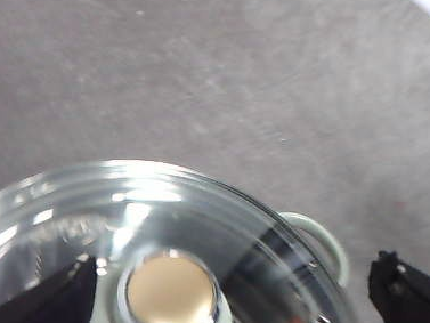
Give the depth of the lid seen at (10, 245) relative to the camera. Use a full sentence.
Answer: The lid seen at (10, 245) appears at a camera distance of 29.7 centimetres.
Give the depth of the point at (127, 179) relative to the camera. Use a full sentence.
Answer: The point at (127, 179) appears at a camera distance of 33.6 centimetres.
Give the depth of the point at (420, 81) relative to the camera. Use a full sentence.
Answer: The point at (420, 81) appears at a camera distance of 76.9 centimetres.
Give the depth of the point at (256, 287) relative to the camera. Use a full sentence.
Answer: The point at (256, 287) appears at a camera distance of 34.0 centimetres.
Give the depth of the point at (111, 222) relative to the camera. Use a full sentence.
Answer: The point at (111, 222) appears at a camera distance of 33.5 centimetres.
